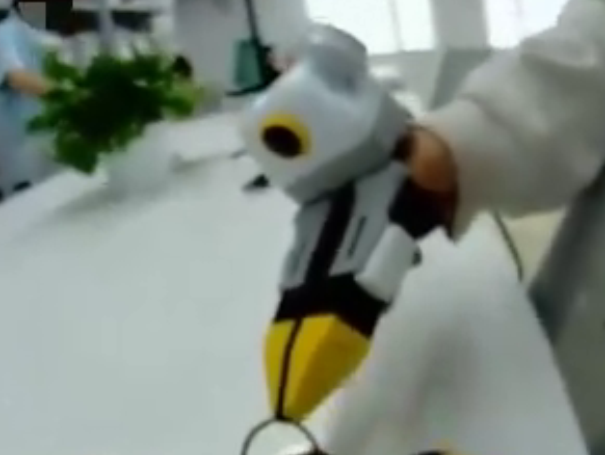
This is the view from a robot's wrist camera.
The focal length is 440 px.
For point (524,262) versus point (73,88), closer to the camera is point (524,262).
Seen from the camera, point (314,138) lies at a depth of 22.3 centimetres.
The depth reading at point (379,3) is 447.2 centimetres.
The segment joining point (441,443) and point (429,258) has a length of 22.6 centimetres.
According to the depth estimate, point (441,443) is 21.3 centimetres from the camera.
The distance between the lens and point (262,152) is 24.0 centimetres.
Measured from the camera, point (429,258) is 41.7 centimetres away.
